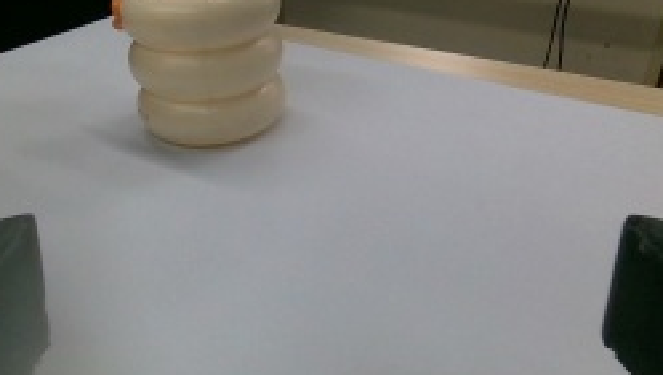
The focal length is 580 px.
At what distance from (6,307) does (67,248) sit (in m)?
0.233

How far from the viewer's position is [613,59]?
56.54 inches

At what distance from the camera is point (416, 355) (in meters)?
0.227

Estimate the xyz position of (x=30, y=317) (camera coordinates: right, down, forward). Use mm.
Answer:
(-43, 18, 77)

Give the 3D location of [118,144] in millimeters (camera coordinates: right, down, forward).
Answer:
(-146, -29, 383)

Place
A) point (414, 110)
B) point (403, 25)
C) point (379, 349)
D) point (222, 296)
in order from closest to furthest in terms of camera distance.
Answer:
point (379, 349) < point (222, 296) < point (414, 110) < point (403, 25)

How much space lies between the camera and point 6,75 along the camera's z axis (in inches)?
19.99

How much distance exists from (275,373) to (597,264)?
15.4 cm

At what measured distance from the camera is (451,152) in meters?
0.364

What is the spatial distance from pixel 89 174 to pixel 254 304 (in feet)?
0.540

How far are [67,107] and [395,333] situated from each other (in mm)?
333

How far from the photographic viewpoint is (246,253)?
281mm

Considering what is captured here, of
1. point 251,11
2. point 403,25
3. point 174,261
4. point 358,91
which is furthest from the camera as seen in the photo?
point 403,25

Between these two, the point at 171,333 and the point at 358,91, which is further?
the point at 358,91

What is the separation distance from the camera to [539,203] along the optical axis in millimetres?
315

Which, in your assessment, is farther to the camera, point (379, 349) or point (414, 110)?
point (414, 110)

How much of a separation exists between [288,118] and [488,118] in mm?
136

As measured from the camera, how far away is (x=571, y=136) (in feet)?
1.240

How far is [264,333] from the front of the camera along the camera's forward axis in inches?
9.28

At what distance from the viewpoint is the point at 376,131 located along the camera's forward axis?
0.389 metres

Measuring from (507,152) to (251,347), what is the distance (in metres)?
0.209

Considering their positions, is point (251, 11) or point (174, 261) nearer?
point (174, 261)

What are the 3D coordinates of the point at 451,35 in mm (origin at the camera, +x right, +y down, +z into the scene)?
(314, -405, 1592)
